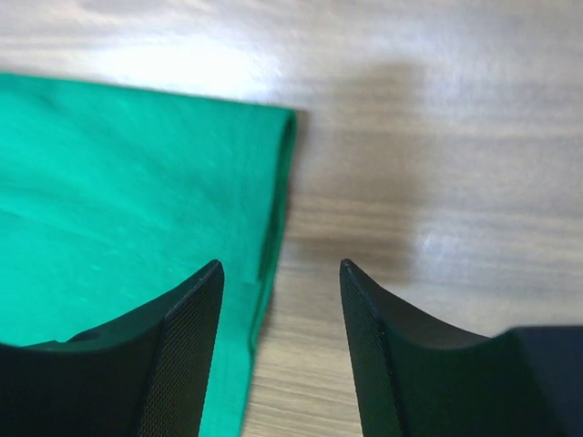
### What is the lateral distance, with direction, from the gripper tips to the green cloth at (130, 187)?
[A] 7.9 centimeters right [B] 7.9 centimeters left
B

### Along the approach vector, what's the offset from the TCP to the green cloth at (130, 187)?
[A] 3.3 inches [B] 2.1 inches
B

